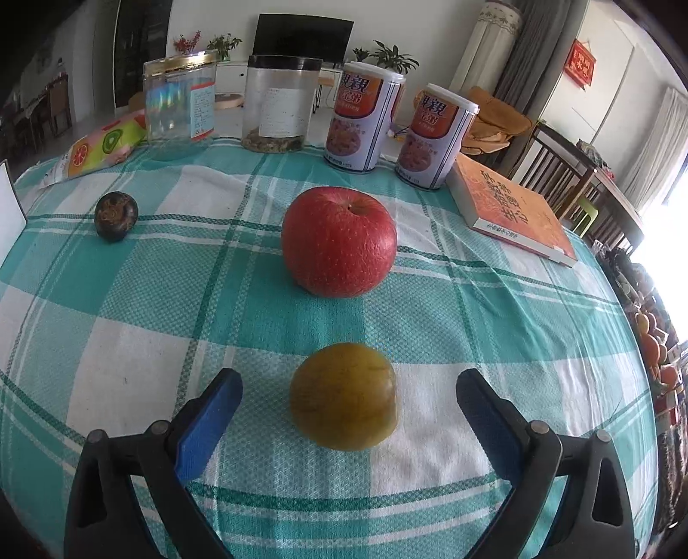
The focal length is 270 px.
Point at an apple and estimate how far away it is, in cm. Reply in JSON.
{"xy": [338, 233], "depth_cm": 12.9}
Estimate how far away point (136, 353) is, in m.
0.112
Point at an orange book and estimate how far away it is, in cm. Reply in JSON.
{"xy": [495, 206], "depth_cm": 26.1}
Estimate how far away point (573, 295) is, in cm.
24.9
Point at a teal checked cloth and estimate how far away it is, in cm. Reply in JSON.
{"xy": [182, 303], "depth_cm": 13.7}
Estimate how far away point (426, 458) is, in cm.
11.7
